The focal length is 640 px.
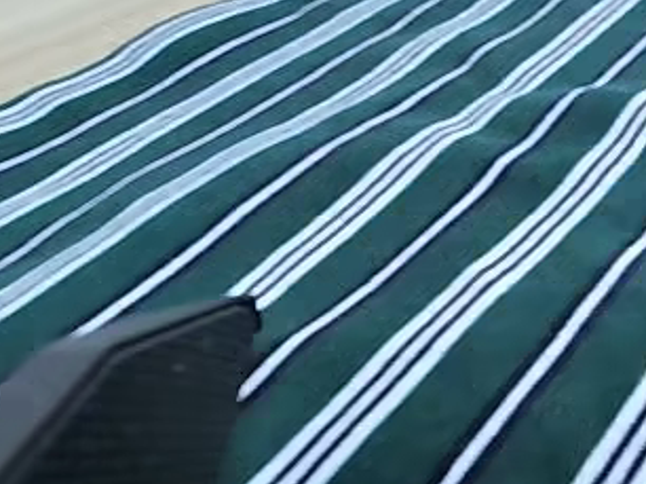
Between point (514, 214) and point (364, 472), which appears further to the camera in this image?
point (514, 214)

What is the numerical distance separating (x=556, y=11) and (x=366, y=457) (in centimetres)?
15.3

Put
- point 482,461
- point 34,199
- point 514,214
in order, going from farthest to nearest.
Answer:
point 34,199
point 514,214
point 482,461

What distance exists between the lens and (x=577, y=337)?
0.094 m

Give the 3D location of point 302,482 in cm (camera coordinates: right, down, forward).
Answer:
(-0.3, 3.3, 8.9)

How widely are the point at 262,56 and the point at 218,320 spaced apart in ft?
0.451

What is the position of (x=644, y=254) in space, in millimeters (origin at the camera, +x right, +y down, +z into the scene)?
(56, 2, 104)

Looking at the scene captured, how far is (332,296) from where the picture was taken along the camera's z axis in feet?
0.378

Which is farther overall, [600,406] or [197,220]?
[197,220]

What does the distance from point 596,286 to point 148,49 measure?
167mm

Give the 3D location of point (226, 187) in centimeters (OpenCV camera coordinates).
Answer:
(-2.1, -1.2, 15.4)

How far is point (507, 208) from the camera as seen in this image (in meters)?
0.123

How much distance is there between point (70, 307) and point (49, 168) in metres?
0.059

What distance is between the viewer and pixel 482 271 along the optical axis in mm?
110

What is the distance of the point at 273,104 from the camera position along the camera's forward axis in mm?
181

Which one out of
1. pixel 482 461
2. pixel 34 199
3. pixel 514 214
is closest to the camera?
pixel 482 461

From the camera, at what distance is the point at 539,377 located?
0.090 metres

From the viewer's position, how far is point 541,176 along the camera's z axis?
0.127m

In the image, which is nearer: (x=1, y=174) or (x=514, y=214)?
(x=514, y=214)

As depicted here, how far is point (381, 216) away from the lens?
0.130 m

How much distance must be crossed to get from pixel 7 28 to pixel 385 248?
21.4cm

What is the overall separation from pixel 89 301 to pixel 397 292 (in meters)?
0.060

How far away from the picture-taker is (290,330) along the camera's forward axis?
0.112m
